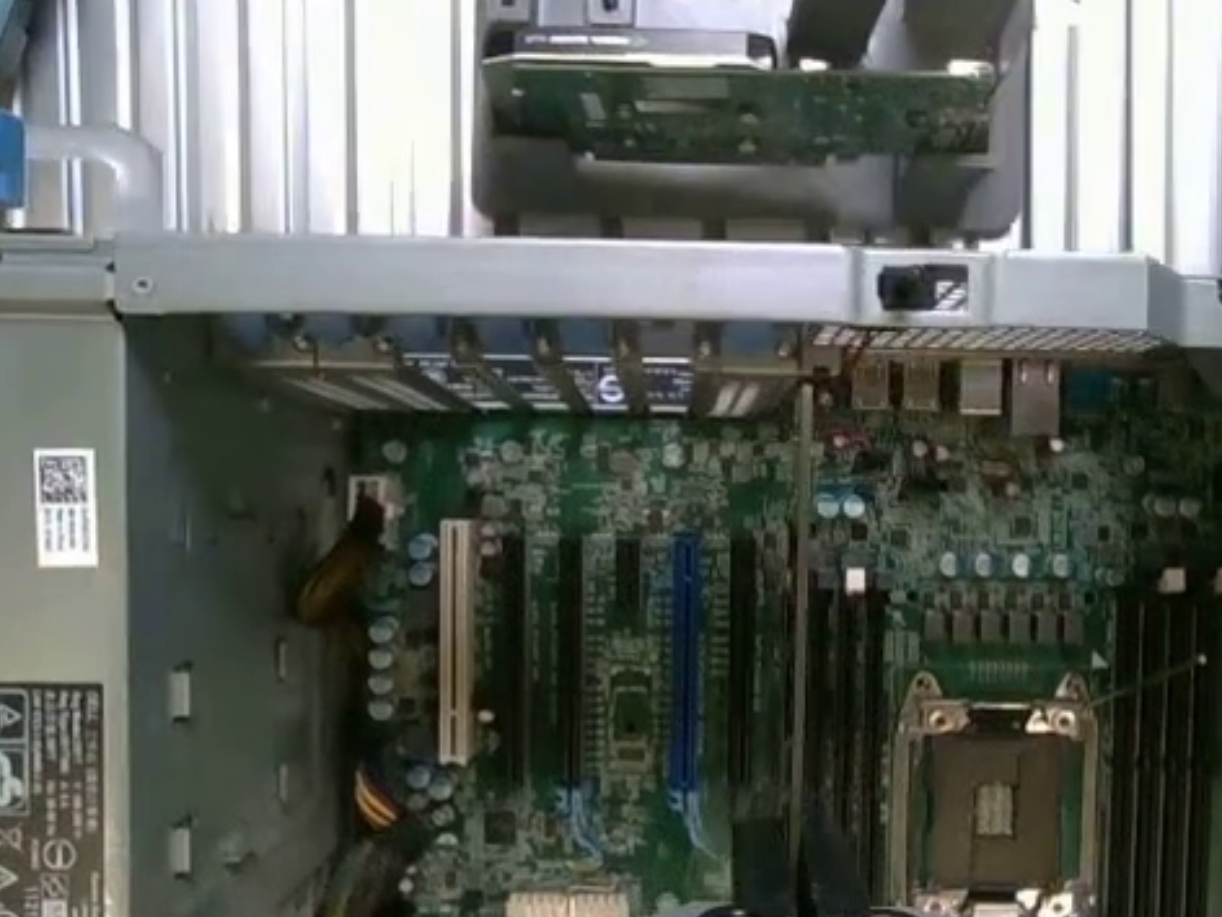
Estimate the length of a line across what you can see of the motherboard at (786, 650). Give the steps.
Real size: about 28.3 cm
Opposite edges: (357, 694), (1124, 617)
Apparent size = sqrt((1124 - 357)^2 + (694 - 617)^2) = 771 px
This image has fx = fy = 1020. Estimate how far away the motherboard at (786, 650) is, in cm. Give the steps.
Distance from the camera = focal length * real size / apparent size = 1020 * 28.3 / 771 = 37.4 cm
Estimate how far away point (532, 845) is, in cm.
37.4
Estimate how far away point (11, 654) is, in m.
0.22
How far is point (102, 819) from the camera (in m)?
0.22
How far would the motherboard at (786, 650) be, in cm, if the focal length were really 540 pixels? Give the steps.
Distance from the camera = focal length * real size / apparent size = 540 * 28.3 / 771 = 19.8 cm
